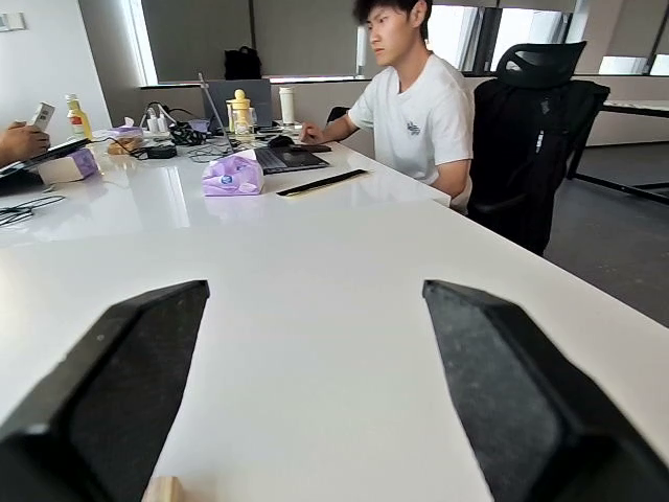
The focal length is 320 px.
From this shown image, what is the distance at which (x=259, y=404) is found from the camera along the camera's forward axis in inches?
8.62

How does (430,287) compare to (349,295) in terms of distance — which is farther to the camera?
(349,295)

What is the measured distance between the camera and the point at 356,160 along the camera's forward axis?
874 mm

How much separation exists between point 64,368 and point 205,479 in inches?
6.22

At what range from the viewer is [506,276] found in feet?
1.125

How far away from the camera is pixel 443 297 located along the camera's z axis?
8.8cm

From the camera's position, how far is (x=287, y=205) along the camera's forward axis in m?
0.580

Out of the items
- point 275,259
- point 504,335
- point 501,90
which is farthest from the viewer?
point 501,90

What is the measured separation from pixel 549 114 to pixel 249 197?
3.076ft

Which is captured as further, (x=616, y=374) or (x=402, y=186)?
(x=402, y=186)

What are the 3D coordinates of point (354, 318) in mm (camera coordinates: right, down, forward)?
(24, 45, 293)

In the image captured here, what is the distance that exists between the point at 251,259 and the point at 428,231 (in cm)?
24.8

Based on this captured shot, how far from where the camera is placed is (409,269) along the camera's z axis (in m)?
0.365

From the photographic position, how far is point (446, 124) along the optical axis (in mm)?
838

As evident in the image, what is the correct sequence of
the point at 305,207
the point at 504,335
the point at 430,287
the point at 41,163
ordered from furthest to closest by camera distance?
1. the point at 41,163
2. the point at 305,207
3. the point at 430,287
4. the point at 504,335

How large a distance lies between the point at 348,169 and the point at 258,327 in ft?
1.980

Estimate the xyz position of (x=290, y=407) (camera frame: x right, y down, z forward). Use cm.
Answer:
(-2.6, 9.3, 21.6)

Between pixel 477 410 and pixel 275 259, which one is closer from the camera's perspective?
pixel 477 410

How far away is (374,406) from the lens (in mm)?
214

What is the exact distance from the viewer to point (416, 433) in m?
0.197

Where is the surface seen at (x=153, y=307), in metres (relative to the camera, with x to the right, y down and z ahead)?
(-0.041, 0.009, 0.074)

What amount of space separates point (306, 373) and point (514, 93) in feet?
3.896

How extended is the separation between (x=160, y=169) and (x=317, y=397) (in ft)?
2.760
